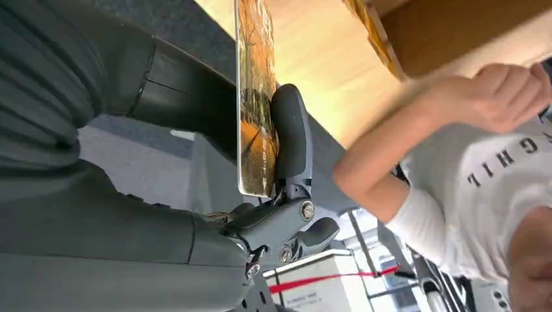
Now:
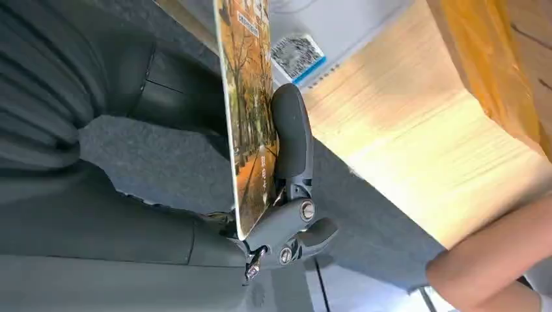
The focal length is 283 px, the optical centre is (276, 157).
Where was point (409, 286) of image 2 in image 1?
[339, 210]
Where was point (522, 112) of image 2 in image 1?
out of view
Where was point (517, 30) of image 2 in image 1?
out of view
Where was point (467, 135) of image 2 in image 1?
[346, 32]
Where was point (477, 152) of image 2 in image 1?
[357, 51]
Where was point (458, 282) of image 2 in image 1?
[351, 176]
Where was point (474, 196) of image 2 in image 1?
[361, 97]
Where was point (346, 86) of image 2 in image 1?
out of view
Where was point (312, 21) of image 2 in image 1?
out of view
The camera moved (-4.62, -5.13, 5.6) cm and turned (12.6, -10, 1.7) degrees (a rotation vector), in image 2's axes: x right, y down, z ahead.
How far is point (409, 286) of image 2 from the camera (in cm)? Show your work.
Same point in image 1: (339, 210)
Lens distortion: small
Corrected for the turn = (339, 210) rotated by (-12.6, 10, -1.7) degrees = (403, 281)
Disparity in x = 403 - 409 = -6 px, too small to triangulate
Estimated depth ≈ 318.2 cm
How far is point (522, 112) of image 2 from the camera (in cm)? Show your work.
Same point in image 1: out of view, so can't triangulate
Estimated depth ≈ 14.1 cm
